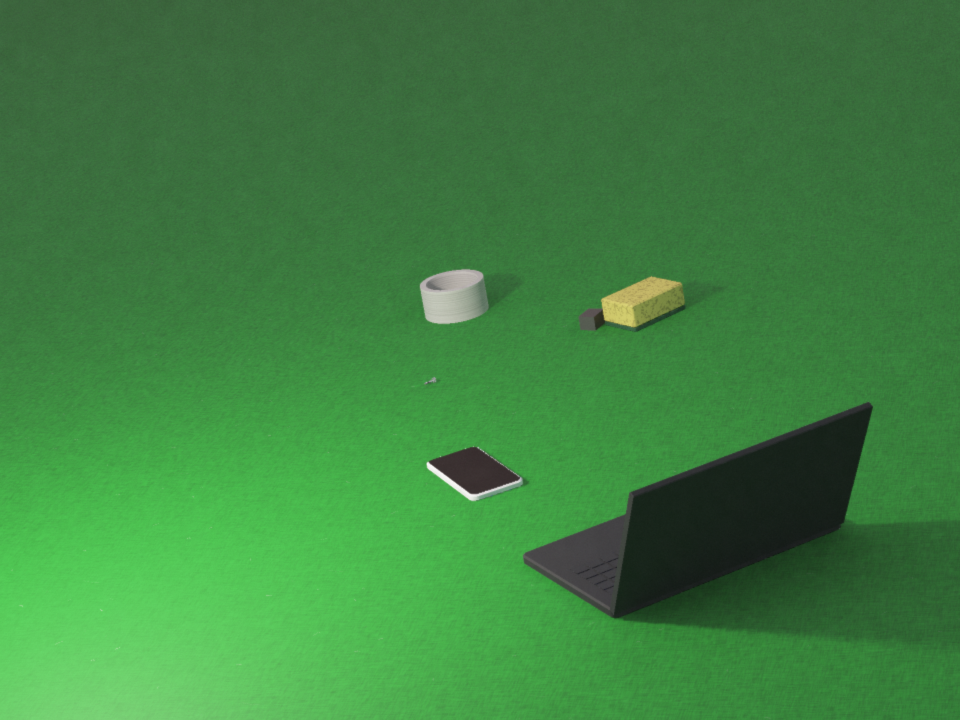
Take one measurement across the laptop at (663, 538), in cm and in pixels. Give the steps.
True size ≈ 35.5 cm
Edge pixels: (555, 582), (858, 461)
Size in the image = √((858 - 555)² + (582 - 461)²) = 326 px
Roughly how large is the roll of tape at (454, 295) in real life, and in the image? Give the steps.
True size ≈ 9.1 cm
Edge pixels: (423, 302), (485, 290)
Size in the image = √((485 - 423)² + (302 - 290)²) = 63 px
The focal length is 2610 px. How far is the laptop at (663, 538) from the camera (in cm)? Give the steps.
Distance from the camera = focal length · true size / size in the image = 2610 · 35.5 / 326 = 284.2 cm
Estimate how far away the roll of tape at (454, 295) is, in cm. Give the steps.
Distance from the camera = focal length · true size / size in the image = 2610 · 9.1 / 63 = 377.0 cm
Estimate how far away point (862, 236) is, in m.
3.804
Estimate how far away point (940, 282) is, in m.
3.569
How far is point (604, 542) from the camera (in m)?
2.929
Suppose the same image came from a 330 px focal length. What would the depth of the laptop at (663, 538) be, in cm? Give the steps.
Distance from the camera = focal length · true size / size in the image = 330 · 35.5 / 326 = 35.9 cm
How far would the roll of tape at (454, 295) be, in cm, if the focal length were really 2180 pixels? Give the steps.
Distance from the camera = focal length · true size / size in the image = 2180 · 9.1 / 63 = 314.9 cm
